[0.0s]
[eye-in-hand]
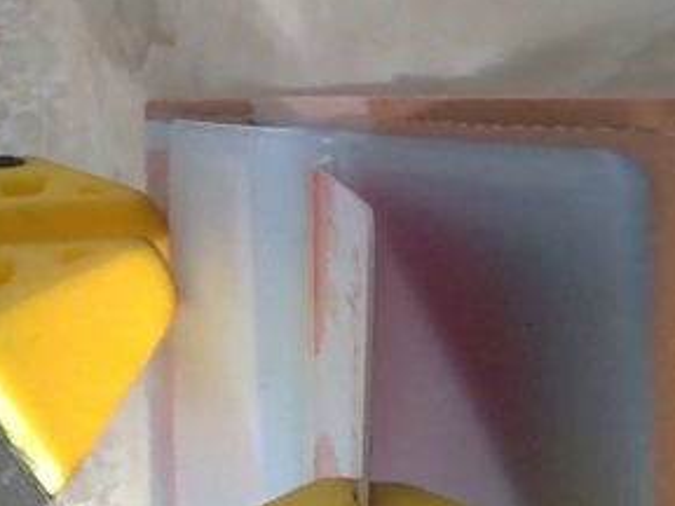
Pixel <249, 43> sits 15.6 cm from the camera.
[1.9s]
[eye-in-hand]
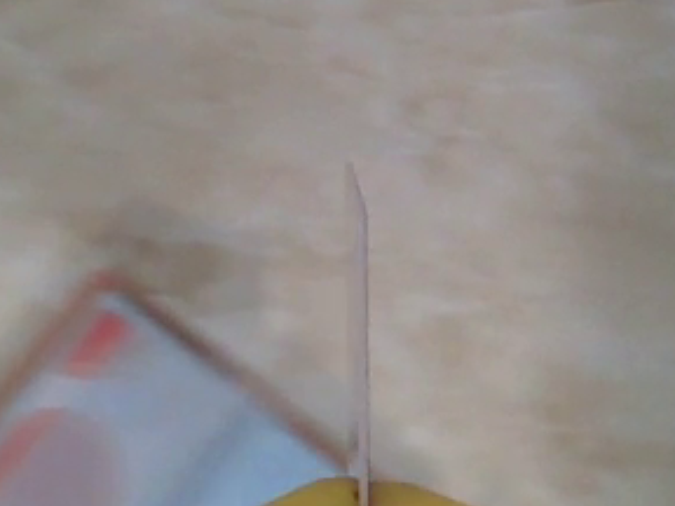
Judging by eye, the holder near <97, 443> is 31.5 cm from the camera.
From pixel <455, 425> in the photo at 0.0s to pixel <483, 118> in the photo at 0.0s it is 3.6 cm.
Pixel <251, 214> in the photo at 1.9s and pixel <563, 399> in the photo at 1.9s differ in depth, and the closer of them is pixel <563, 399> in the photo at 1.9s.
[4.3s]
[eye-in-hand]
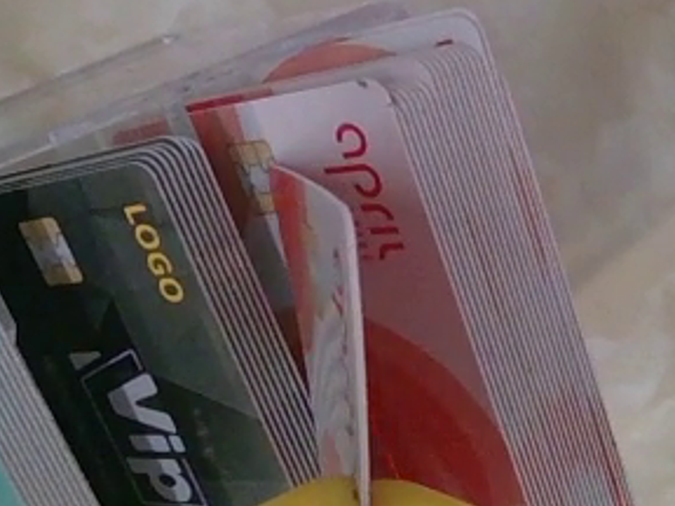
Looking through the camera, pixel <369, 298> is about 12.7 cm away.
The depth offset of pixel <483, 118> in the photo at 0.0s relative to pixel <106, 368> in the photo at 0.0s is -5.1 cm.
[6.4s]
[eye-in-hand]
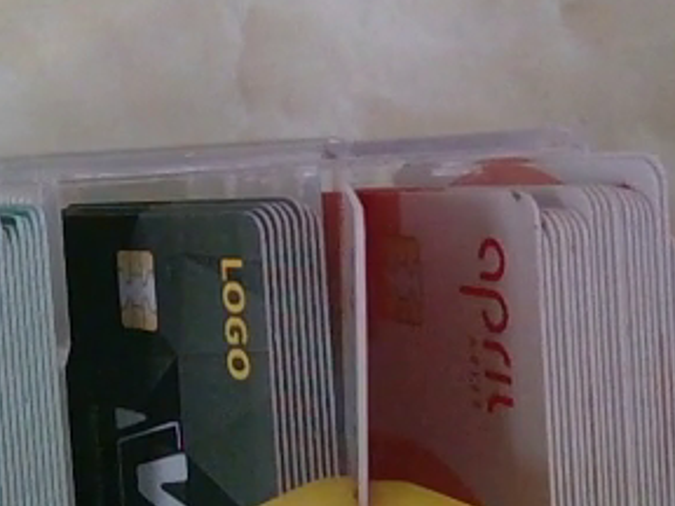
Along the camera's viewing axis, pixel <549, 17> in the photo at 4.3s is 20.1 cm out.
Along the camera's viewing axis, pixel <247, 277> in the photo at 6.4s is 11.1 cm out.
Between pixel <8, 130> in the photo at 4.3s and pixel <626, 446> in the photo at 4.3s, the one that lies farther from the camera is pixel <626, 446> in the photo at 4.3s.
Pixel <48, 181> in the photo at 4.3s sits 13.0 cm from the camera.
